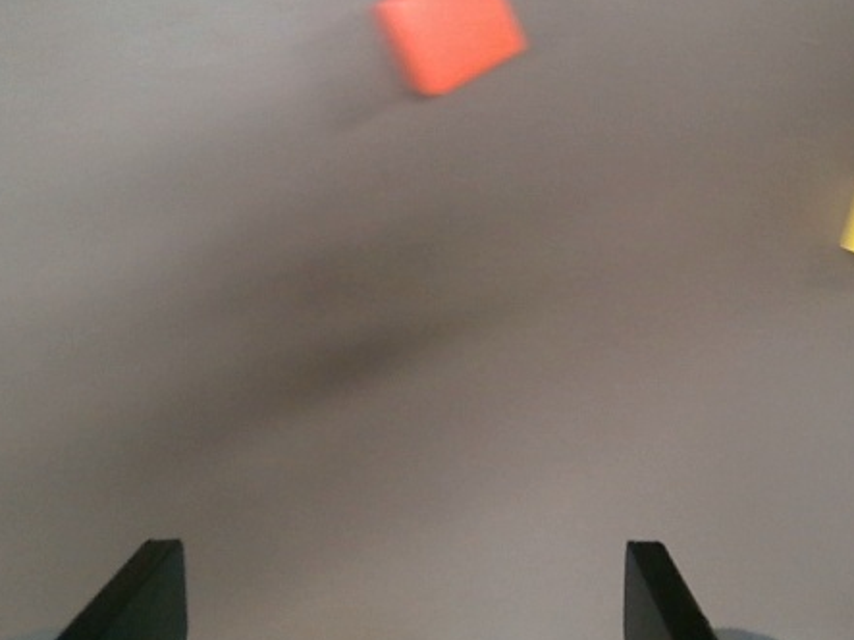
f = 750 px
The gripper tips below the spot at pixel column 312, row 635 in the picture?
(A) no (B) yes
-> A
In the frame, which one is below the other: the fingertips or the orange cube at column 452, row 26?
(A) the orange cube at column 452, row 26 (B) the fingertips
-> B
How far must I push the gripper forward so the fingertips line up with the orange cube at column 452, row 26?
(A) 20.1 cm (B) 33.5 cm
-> A
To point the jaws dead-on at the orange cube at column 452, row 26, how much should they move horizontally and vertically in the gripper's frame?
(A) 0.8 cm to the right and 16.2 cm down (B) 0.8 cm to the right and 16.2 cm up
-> B
